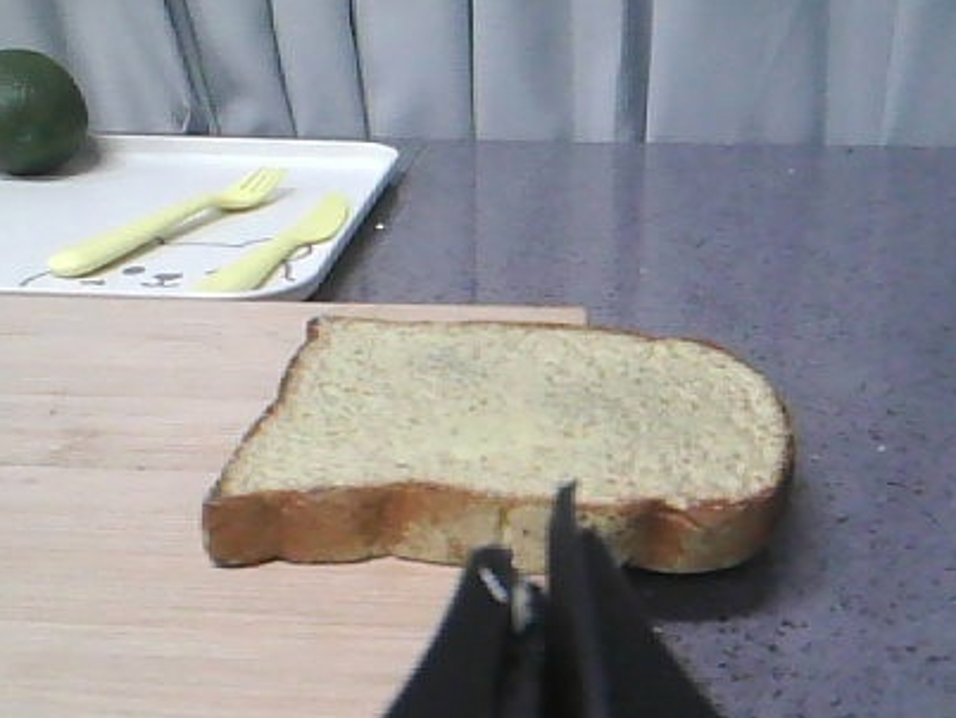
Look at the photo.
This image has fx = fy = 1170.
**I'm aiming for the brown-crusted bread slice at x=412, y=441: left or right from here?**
left

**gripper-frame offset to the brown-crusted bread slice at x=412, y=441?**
left 3.1 centimeters, then down 6.4 centimeters, then forward 16.8 centimeters

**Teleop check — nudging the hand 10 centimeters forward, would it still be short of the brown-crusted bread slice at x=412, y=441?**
yep

